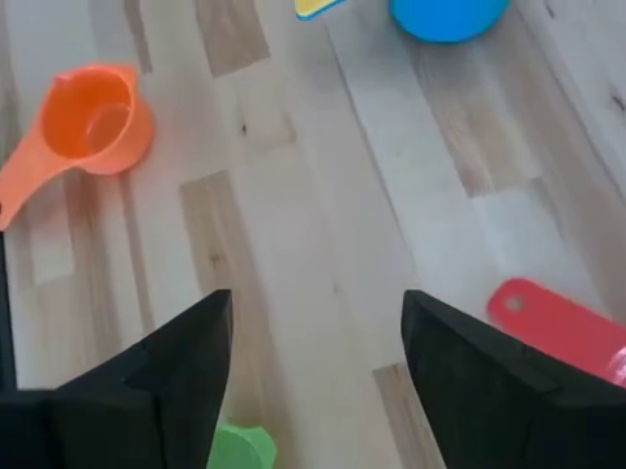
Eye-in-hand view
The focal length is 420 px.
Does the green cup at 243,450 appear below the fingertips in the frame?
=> Yes
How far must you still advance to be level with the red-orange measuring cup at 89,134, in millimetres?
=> 221mm
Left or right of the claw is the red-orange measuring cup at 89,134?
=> Left
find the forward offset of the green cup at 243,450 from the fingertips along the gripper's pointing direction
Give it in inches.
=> 3.1in
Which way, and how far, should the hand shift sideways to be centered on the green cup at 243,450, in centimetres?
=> Left 3.1cm
